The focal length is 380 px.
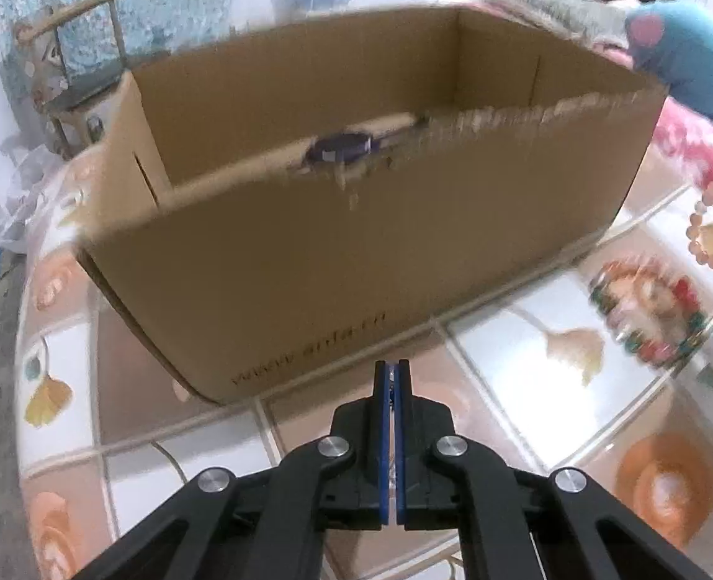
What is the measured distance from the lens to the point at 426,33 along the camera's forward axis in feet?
0.947

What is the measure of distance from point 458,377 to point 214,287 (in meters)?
0.119

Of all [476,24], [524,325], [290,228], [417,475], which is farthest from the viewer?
[476,24]

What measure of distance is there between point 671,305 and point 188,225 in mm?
266

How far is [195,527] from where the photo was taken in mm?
56

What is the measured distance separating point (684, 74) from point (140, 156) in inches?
25.55

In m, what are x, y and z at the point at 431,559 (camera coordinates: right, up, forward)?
(0.027, -0.109, 0.123)

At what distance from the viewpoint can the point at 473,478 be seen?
6.7 cm

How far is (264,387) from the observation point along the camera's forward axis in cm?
17.4

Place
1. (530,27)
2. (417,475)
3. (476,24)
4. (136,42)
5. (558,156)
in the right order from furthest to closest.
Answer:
(136,42) > (476,24) > (530,27) > (558,156) > (417,475)

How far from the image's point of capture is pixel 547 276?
0.689 feet

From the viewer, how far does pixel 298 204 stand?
0.346 feet

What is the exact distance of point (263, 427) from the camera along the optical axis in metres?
0.167

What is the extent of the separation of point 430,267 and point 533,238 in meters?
0.072

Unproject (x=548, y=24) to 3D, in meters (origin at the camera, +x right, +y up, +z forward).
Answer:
(0.341, 0.488, 0.506)

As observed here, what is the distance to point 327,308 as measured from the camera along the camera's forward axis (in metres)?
0.150

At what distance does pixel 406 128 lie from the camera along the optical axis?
1.032 feet

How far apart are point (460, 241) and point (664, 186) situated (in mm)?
254

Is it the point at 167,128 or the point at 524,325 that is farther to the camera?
the point at 167,128

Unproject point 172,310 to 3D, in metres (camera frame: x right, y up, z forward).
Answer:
(-0.060, -0.007, 0.114)

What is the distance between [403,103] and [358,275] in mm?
263

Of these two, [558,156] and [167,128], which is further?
[167,128]

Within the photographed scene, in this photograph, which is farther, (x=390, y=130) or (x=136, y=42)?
(x=136, y=42)
